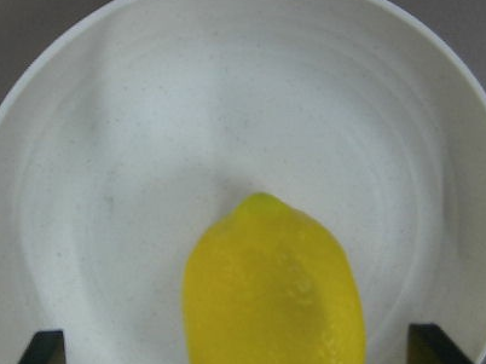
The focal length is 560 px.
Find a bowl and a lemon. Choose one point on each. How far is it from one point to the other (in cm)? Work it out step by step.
Bowl: at (214, 87), depth ≈ 20.9 cm
Lemon: at (273, 317), depth ≈ 16.8 cm
Offset in the image plane ≈ 7.4 cm
Depth offset = 20.9 − 16.8 = 4.1 cm
Distance = √(offset in the image plane² + depth offset²) = √(7.4² + 4.1²) = 8.5 cm
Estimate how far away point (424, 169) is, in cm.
21.3
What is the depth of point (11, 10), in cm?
20.3
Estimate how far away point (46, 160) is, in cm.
20.7
